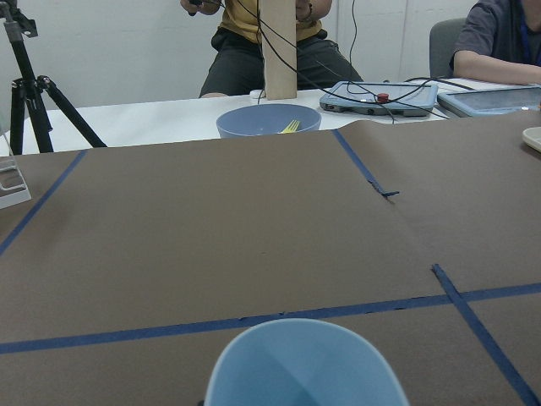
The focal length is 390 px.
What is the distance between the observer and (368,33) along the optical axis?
235.9 centimetres

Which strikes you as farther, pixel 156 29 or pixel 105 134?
pixel 156 29

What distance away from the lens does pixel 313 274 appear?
337mm

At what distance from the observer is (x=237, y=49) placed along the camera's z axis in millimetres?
1457

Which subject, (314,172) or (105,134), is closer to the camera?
(314,172)

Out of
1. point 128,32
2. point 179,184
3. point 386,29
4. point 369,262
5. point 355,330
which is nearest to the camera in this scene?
point 355,330

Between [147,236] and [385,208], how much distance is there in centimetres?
25.1

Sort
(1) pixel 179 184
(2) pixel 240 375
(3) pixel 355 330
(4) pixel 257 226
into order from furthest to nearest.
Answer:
1. (1) pixel 179 184
2. (4) pixel 257 226
3. (3) pixel 355 330
4. (2) pixel 240 375

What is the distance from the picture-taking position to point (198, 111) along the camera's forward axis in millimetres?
1133

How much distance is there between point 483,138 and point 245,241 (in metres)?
0.415

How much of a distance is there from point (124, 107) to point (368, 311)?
112.6cm

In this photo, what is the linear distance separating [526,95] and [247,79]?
0.843m

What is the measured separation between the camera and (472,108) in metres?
0.935

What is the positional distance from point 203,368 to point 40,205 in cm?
33.1

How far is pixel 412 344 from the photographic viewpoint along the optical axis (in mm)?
269

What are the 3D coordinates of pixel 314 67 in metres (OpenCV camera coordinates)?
(0.160, -0.502, 1.429)

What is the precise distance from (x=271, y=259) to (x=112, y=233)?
0.175 metres

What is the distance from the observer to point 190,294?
1.059ft

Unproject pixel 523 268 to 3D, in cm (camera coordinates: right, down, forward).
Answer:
(21.2, 5.3, 32.9)

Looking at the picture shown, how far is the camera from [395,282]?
322 millimetres

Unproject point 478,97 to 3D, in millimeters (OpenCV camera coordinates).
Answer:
(537, -278, 1014)

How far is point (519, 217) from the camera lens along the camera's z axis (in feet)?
1.300

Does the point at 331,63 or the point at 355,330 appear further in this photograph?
the point at 331,63
